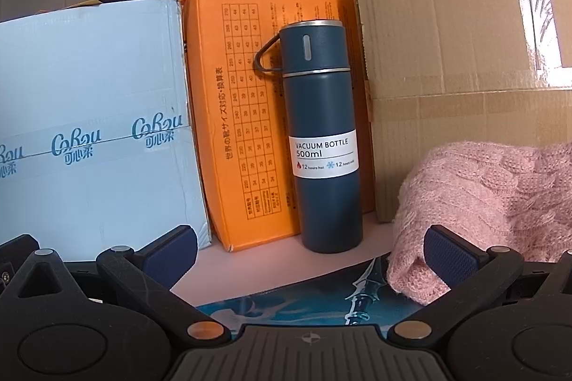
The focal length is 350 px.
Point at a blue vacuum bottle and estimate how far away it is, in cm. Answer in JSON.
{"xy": [315, 71], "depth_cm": 29.6}
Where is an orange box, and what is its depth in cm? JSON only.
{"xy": [231, 18], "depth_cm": 32.6}
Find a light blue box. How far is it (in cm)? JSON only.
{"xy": [69, 137], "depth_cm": 27.5}
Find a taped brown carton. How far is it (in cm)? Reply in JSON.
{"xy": [509, 56], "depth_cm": 31.5}
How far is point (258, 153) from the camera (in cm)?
35.0
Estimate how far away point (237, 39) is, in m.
0.331
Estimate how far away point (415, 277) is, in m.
0.176
